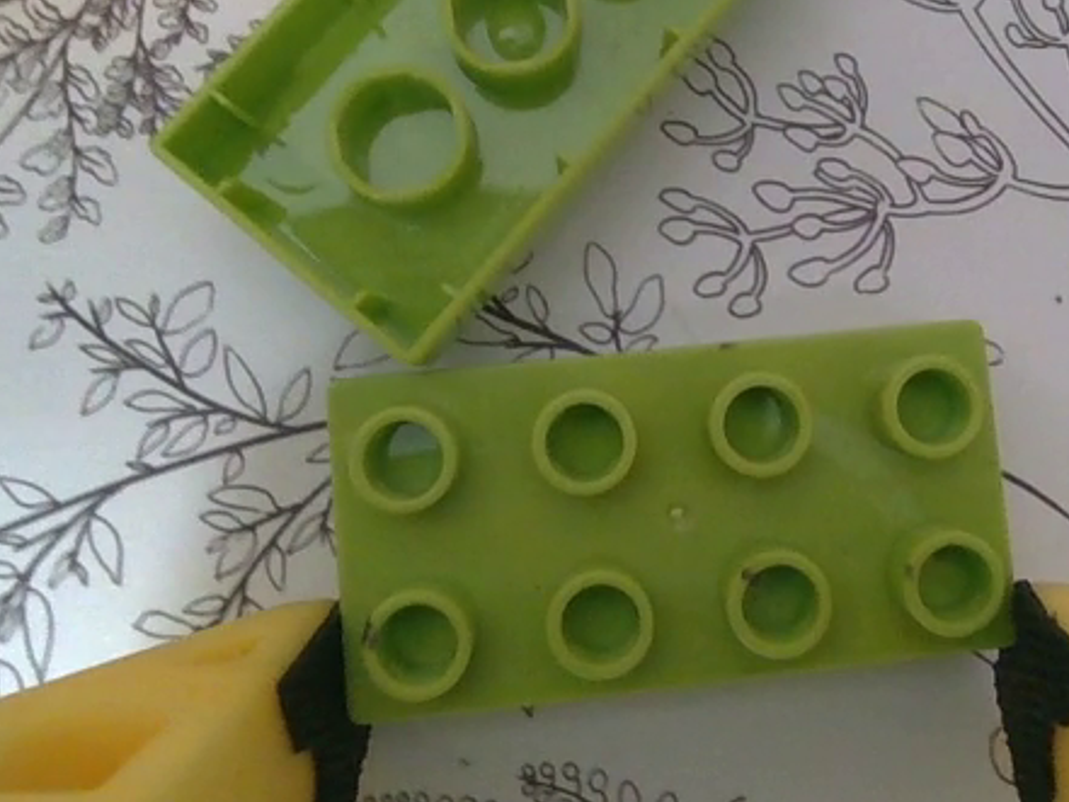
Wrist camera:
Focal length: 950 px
Report the depth value at the lime green lego at (575, 529). Use mm. Digits only. 87
What's the actual width across the lime green lego at (575, 529), in mm? Digits only. 30
Give the true size of the lime green lego at (575, 529) along its longest axis. Use mm. Digits only. 62
